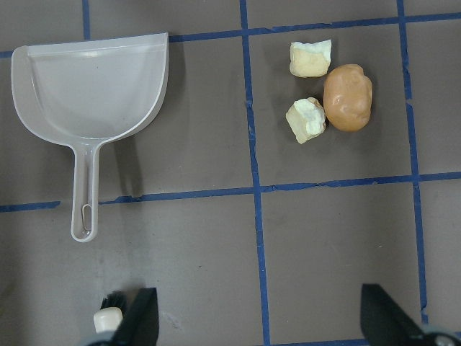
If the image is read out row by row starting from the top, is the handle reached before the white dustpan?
no
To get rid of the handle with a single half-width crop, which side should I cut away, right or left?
left
